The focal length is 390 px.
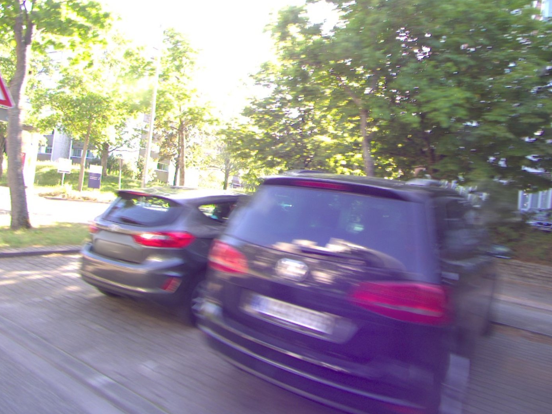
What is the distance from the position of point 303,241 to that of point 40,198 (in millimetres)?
25803

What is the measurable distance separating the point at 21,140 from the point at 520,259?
12741mm

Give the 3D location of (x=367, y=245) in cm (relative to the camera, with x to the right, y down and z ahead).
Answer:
(54, 22, 226)

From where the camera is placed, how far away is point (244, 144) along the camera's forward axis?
54.0 ft

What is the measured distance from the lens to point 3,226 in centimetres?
921

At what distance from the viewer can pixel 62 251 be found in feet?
23.6

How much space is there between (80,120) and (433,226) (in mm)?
24790

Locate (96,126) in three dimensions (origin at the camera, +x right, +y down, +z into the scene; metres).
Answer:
(-11.68, -5.06, 26.63)

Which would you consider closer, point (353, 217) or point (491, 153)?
point (353, 217)

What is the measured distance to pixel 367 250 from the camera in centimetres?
228

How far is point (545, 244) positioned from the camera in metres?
10.6

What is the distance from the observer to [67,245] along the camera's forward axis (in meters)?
7.85

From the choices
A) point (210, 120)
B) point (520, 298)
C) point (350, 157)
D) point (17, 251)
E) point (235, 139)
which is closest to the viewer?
point (17, 251)

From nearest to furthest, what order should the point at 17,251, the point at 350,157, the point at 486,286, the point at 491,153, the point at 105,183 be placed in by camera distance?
the point at 486,286 → the point at 17,251 → the point at 491,153 → the point at 350,157 → the point at 105,183

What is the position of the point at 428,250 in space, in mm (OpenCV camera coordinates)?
(873, 236, 2160)

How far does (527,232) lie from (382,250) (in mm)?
11328

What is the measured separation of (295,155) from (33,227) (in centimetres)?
928

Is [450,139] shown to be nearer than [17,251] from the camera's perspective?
No

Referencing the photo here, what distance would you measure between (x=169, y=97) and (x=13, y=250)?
38.2 feet

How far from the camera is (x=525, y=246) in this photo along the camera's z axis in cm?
1080

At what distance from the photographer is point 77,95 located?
80.1ft

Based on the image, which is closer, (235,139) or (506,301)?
(506,301)

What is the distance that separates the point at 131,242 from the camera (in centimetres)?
423
